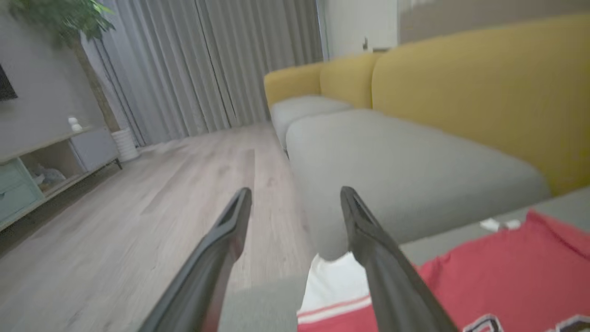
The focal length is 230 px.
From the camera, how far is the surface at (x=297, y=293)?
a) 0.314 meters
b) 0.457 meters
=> a
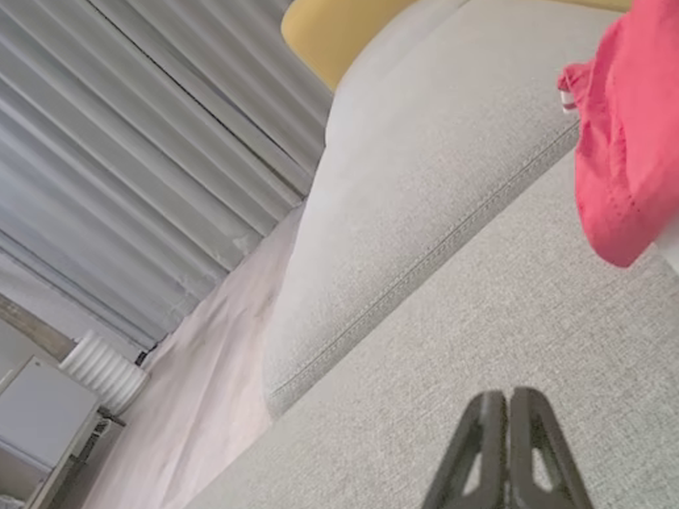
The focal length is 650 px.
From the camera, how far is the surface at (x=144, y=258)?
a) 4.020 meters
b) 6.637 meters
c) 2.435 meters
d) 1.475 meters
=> a
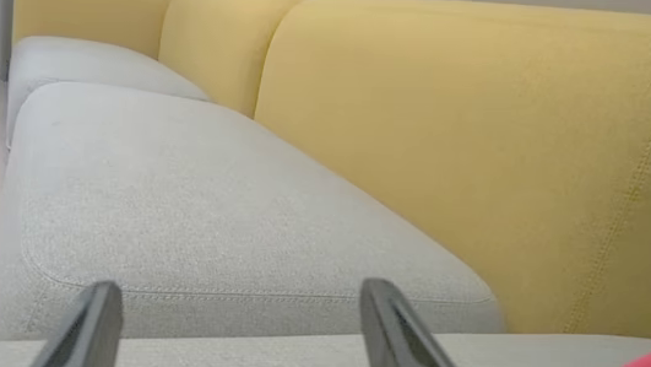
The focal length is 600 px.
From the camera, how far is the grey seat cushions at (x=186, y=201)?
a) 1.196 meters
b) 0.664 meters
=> b
